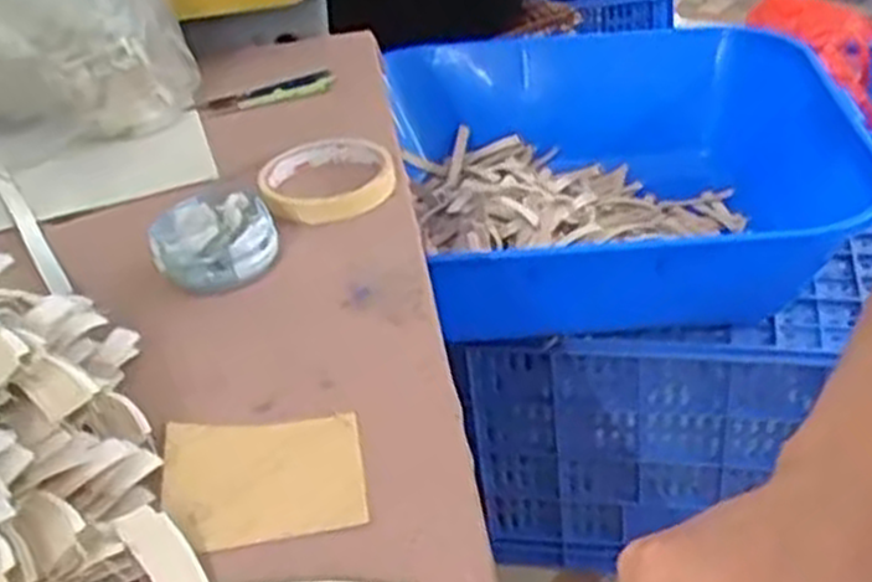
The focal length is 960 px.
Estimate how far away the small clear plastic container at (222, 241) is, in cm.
58.0
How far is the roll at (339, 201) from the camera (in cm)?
65.0
